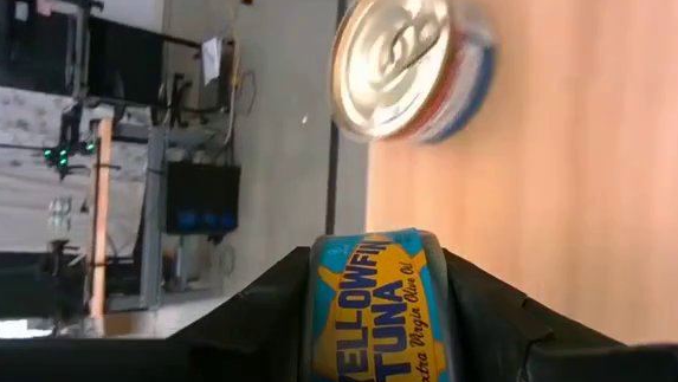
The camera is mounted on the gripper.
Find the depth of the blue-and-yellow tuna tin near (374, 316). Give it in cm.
8 centimetres or so.
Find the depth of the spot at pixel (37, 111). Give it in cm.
341 centimetres or so.
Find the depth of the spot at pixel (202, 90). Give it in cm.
288 centimetres or so.
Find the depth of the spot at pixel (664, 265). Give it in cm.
13 centimetres or so.
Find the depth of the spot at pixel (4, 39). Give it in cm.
205 centimetres or so.
